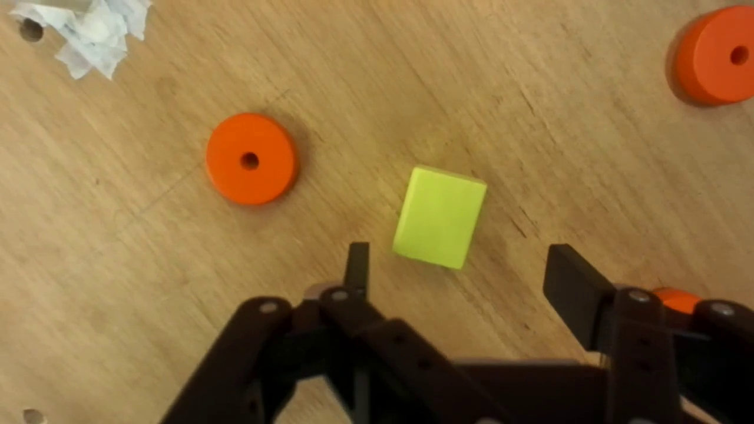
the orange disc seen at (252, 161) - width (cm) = 3.7
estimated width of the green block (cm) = 2.8
